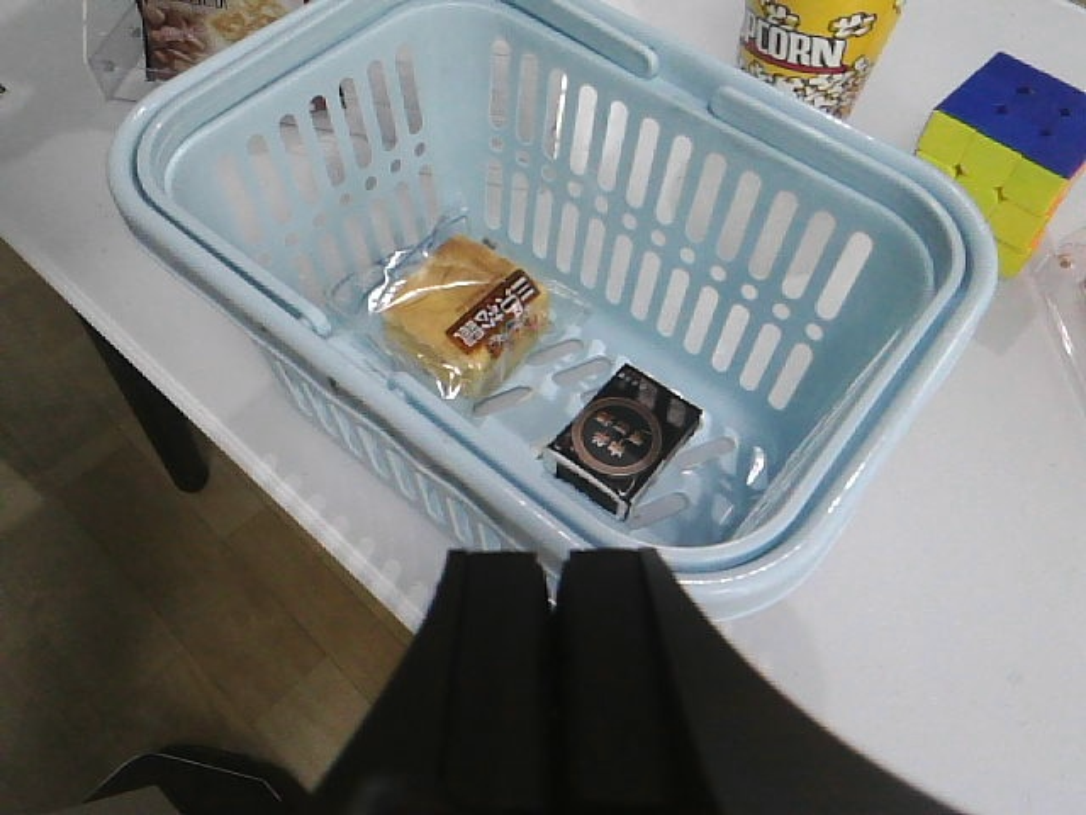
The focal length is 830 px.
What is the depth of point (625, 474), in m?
0.432
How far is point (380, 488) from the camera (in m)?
0.462
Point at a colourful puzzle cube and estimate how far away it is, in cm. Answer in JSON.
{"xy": [1003, 155], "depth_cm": 50.3}
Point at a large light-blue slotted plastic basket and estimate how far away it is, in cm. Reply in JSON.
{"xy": [883, 367], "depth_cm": 28.8}
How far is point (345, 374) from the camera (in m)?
0.282
